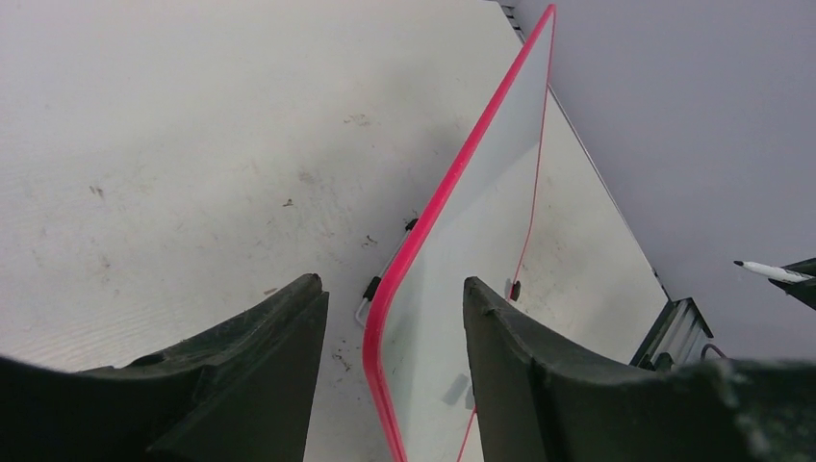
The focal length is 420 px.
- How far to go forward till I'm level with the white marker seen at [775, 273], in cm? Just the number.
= 10.5
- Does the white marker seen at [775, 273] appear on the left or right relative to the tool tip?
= right
